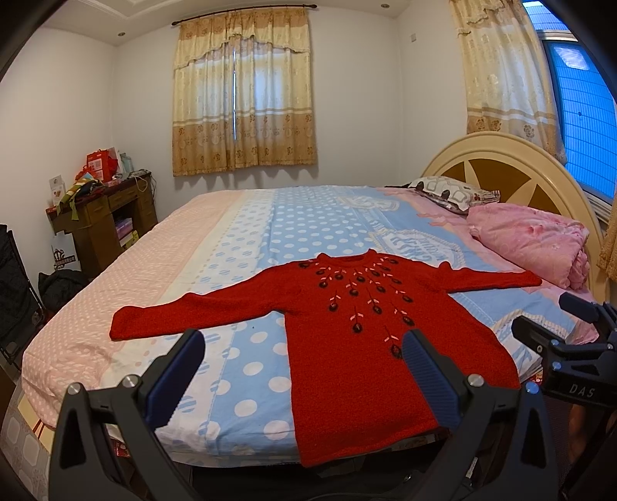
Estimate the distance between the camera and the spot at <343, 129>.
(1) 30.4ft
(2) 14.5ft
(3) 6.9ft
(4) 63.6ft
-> 3
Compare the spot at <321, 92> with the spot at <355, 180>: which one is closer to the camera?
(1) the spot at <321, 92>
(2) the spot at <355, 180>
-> 1
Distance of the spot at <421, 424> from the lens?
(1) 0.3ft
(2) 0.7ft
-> 2
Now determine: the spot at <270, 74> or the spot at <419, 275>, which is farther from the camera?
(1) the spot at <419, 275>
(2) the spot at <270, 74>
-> 2
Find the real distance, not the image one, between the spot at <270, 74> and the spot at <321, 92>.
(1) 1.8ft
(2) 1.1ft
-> 1
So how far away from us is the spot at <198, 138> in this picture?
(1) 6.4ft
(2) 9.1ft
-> 1
